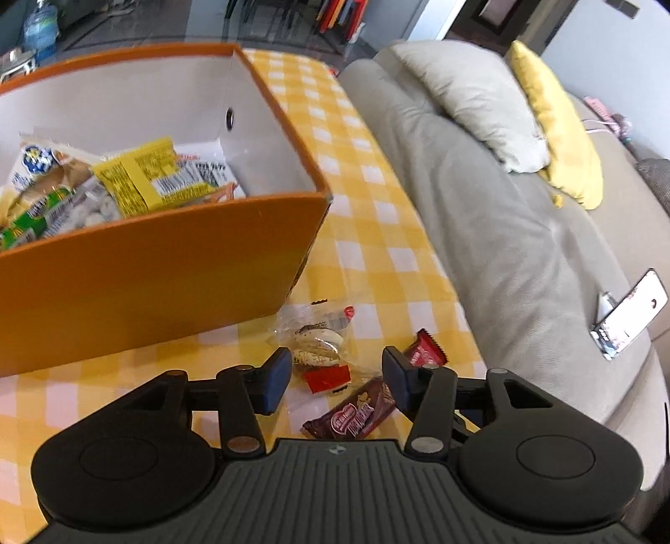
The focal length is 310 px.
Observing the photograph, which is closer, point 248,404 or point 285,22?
point 248,404

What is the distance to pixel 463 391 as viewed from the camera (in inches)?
3.57

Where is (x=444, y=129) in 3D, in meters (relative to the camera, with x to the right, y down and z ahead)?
(0.221, -0.310, 0.564)

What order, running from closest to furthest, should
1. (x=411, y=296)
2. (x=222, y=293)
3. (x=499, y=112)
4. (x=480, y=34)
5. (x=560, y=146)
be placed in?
(x=222, y=293)
(x=411, y=296)
(x=499, y=112)
(x=560, y=146)
(x=480, y=34)

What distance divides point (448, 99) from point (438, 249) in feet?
1.134

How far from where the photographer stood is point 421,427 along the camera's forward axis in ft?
0.221

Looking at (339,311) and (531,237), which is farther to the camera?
(531,237)

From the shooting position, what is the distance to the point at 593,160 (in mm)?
630

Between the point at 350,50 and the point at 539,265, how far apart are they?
248.1 cm

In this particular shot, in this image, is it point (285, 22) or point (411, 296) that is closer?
point (411, 296)

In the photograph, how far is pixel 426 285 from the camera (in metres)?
0.286

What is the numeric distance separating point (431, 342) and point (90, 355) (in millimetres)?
250

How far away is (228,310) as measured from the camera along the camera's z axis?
18.3 cm

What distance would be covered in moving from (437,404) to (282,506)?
50 millimetres

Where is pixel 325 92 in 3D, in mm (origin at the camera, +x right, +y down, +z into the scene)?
(-18, -310, 451)

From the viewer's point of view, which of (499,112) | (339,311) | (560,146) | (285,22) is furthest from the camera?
(285,22)

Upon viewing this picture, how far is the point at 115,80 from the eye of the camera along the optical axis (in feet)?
0.581

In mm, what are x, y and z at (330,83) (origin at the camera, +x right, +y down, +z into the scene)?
(-12, -353, 484)

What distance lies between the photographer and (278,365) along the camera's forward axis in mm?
114

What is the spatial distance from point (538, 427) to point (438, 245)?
469 mm

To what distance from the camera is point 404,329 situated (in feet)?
0.827

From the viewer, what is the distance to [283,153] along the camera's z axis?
169 millimetres

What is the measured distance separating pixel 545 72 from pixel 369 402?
2.900 ft
